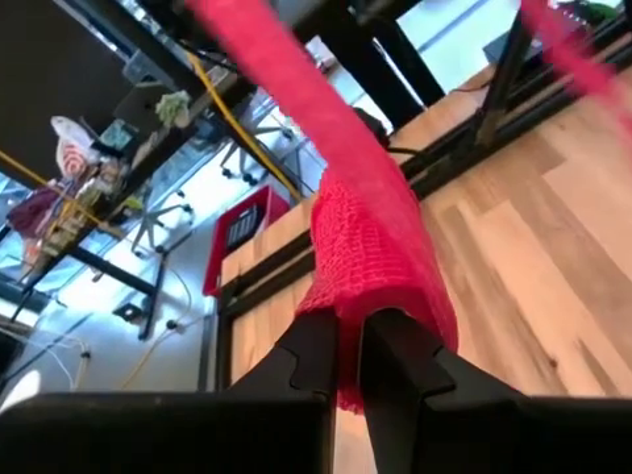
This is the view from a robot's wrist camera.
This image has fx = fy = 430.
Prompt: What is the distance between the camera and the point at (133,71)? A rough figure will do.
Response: I'd say 267 cm.

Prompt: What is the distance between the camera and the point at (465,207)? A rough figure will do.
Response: I'd say 56 cm.

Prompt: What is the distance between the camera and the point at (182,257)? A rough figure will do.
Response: I'd say 299 cm.

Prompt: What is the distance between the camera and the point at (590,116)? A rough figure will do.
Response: I'd say 50 cm.

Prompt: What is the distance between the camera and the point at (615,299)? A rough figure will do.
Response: I'd say 39 cm.

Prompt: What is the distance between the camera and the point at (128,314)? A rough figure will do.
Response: I'd say 295 cm.

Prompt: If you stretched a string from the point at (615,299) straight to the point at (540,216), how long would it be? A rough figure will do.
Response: About 12 cm apart.

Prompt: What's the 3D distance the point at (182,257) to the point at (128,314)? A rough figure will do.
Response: Looks like 55 cm.

